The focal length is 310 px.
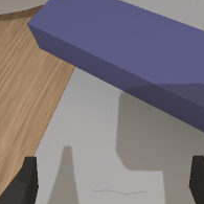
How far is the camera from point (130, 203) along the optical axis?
19.1cm

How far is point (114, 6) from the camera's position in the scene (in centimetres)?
21.5

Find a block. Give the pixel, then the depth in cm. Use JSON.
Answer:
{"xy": [147, 55], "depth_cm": 19.3}

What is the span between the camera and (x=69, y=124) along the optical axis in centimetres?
21.7

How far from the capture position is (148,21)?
0.20 m

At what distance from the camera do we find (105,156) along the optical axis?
0.671 feet

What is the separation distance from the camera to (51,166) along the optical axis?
20.6cm

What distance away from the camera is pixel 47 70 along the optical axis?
0.783 ft
